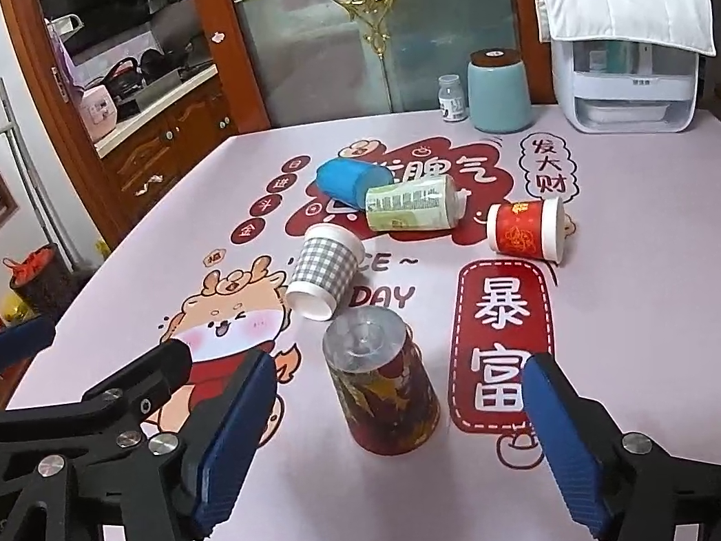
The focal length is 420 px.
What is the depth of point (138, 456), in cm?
7.3
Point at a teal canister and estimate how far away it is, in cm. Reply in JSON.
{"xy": [500, 108], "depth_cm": 68.5}
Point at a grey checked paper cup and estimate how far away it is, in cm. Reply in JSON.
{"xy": [332, 254], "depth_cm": 43.9}
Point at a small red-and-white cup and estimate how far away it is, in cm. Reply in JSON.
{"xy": [531, 229], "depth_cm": 42.4}
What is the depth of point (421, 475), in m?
0.299
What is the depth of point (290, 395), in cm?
37.8
